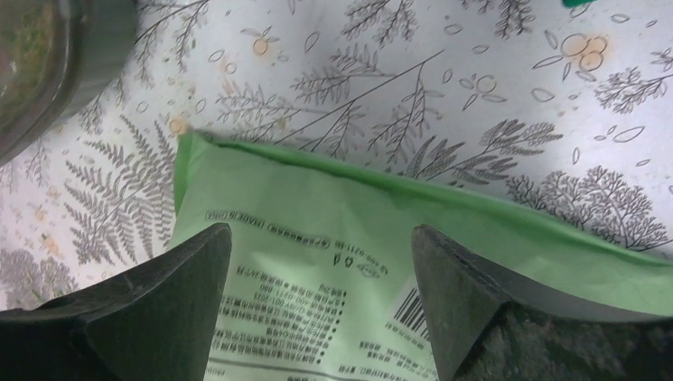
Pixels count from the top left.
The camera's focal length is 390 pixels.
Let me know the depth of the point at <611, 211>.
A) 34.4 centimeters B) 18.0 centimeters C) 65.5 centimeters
B) 18.0 centimeters
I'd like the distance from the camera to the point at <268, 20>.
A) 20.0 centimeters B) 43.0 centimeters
A) 20.0 centimeters
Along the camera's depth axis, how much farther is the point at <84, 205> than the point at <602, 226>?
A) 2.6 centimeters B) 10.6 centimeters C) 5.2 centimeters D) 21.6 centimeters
B) 10.6 centimeters
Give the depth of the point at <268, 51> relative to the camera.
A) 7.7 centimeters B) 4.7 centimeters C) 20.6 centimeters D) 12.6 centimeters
C) 20.6 centimeters
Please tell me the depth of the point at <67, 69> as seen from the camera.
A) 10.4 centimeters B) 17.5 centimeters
B) 17.5 centimeters
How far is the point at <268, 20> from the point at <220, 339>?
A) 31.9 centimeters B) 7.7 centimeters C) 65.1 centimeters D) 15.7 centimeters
D) 15.7 centimeters
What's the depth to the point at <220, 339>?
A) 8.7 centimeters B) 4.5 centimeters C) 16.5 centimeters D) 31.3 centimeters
C) 16.5 centimeters
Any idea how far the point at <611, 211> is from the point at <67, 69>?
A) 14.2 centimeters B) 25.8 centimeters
B) 25.8 centimeters
